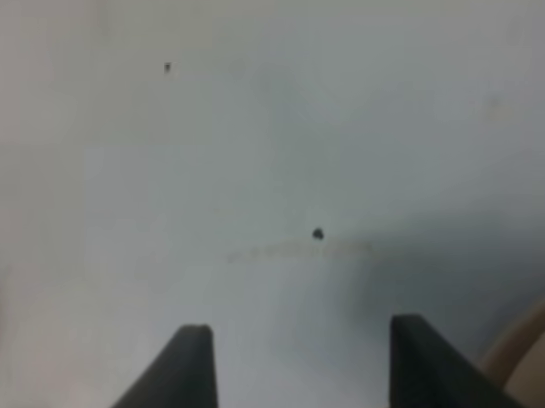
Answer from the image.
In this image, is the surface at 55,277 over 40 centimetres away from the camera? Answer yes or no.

No.

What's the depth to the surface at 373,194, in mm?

About 178 millimetres.

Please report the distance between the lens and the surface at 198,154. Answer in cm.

About 18.9 centimetres.

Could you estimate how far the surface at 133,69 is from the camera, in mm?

About 195 millimetres.

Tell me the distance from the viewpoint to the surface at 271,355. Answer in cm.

About 17.9 centimetres.

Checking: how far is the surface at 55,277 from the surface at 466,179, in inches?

About 5.1 inches.

